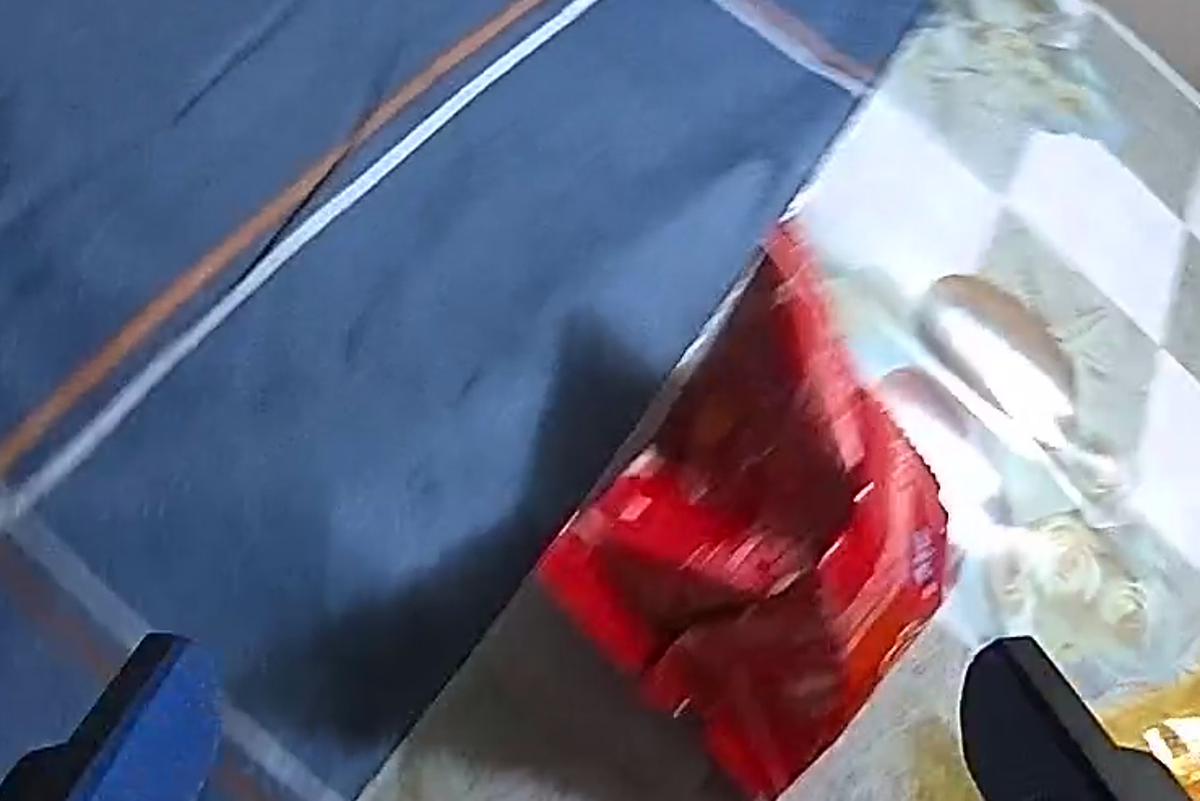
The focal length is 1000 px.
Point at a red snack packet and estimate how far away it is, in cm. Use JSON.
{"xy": [764, 559], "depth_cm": 15.3}
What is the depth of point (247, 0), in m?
0.217
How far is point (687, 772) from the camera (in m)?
0.170
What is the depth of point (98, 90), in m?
0.196
